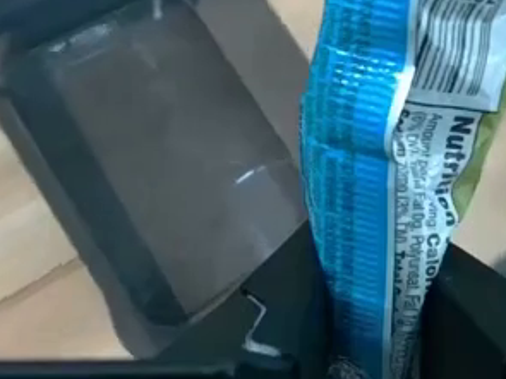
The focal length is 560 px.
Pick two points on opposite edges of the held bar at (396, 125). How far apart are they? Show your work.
Actual size ≈ 2.6 cm
Edge pixels: (300, 103), (489, 146)
Size in pixels = √((489 - 300)² + (146 - 103)²) = 194 px
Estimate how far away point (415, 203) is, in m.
0.072
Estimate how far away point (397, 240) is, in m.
0.073
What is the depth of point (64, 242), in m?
0.299
